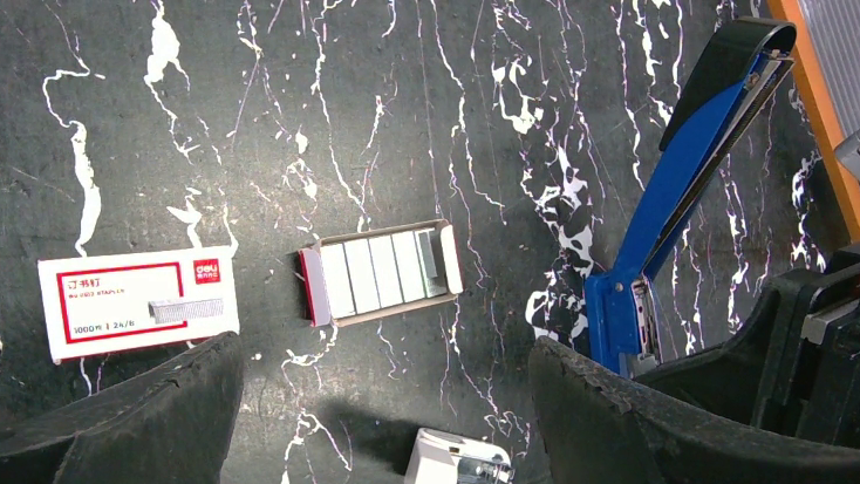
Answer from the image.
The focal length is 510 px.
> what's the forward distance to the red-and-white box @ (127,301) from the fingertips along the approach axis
38mm.
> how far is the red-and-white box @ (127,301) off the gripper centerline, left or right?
Left: 100mm.
